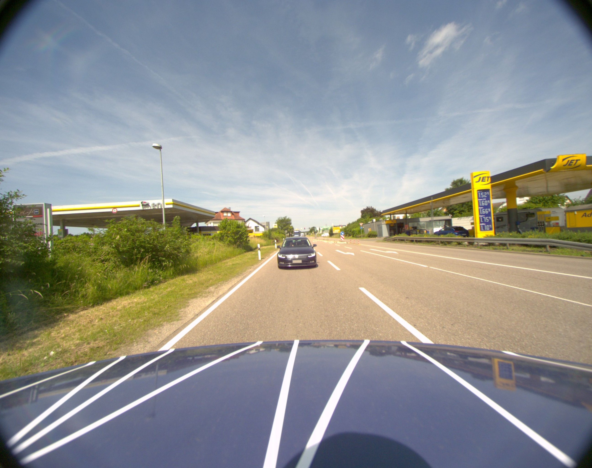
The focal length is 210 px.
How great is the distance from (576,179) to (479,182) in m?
9.41

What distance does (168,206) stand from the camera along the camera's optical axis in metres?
24.2

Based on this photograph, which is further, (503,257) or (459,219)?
(459,219)

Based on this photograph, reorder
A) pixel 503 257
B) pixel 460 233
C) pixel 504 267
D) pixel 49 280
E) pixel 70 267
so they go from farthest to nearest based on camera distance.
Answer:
pixel 460 233, pixel 503 257, pixel 504 267, pixel 70 267, pixel 49 280

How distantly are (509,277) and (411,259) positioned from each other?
533 cm

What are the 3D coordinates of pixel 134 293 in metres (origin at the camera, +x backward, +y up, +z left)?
(-6.66, -1.81, 5.20)

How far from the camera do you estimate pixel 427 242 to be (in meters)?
21.4

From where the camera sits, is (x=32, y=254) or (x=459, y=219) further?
(x=459, y=219)

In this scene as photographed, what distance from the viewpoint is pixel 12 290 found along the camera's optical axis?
15.1 feet

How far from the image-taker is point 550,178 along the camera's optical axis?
16.8m

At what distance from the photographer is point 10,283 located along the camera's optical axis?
475cm

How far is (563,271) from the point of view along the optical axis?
7.28 meters

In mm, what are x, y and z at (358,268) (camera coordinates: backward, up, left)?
(-9640, -1485, -2868)

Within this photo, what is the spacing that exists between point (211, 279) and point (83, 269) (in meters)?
3.95

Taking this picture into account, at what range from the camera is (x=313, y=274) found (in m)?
8.62

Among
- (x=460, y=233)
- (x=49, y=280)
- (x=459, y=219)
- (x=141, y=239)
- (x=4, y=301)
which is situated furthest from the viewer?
(x=459, y=219)

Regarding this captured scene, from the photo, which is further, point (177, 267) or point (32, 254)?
point (177, 267)

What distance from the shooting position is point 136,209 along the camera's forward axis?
2367cm

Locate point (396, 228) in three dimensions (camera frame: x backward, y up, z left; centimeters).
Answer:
(-4132, 160, -1980)

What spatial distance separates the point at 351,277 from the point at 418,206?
2787 centimetres

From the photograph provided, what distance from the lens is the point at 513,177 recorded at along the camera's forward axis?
16851mm

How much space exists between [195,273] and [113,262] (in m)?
3.52

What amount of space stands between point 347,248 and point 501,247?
38.5 feet
